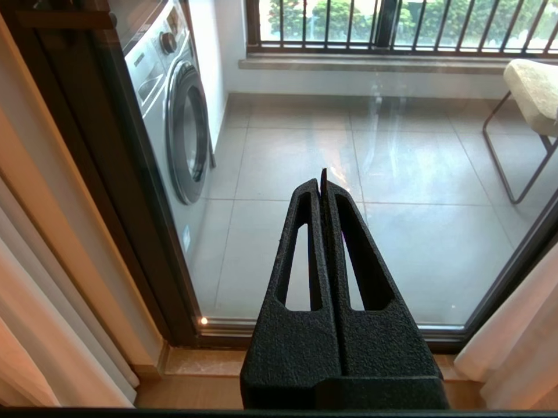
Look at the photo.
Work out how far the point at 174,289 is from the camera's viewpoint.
Looks like 86.9cm.
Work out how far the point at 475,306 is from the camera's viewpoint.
Looks like 99.1cm.
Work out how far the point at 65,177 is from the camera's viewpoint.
Looks like 56.2cm.
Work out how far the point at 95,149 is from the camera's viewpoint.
Looks like 57.0cm.
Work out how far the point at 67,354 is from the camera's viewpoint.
Looks like 64.0cm.
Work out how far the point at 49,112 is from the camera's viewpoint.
Looks like 51.4cm.
